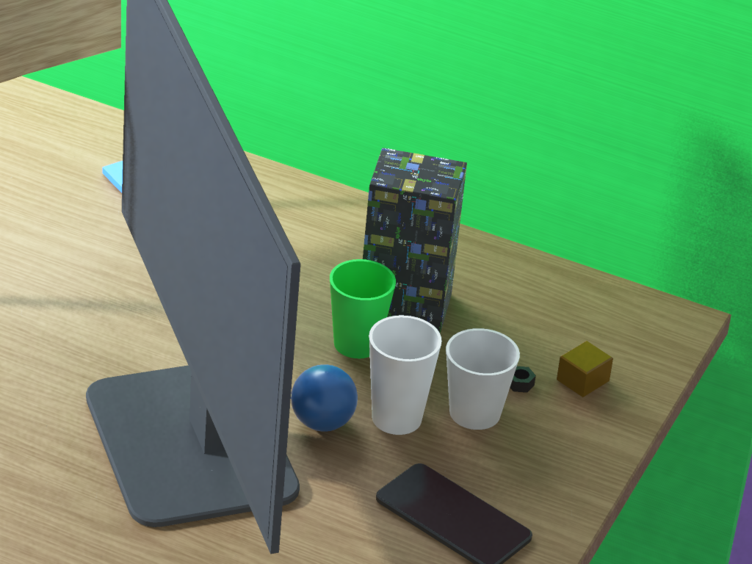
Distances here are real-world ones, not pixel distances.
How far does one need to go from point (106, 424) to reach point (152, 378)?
0.086 metres

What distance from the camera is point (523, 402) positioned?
281.5 centimetres

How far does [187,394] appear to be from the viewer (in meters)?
2.769

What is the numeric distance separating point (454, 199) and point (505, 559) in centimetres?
38.9

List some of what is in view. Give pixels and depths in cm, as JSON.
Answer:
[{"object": "phone", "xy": [454, 515], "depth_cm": 265.9}, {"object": "monitor", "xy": [205, 299], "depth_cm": 256.3}]

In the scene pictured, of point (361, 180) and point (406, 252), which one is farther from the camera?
point (361, 180)

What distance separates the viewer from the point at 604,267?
10.697ft

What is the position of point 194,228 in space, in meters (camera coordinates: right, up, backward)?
(-0.169, 0.050, -2.565)

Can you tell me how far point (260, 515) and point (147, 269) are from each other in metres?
0.392

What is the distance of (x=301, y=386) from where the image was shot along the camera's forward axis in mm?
2723

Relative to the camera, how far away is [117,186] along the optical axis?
3.049 meters

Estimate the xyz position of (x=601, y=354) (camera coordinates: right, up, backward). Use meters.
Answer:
(0.233, -0.075, -2.834)

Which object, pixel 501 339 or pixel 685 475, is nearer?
pixel 501 339

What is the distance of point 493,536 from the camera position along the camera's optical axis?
264.0cm

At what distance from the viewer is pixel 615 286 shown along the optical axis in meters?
2.983

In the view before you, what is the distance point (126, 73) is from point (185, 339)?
0.285 metres

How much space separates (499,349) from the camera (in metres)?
2.778

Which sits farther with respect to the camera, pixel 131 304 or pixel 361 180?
pixel 361 180
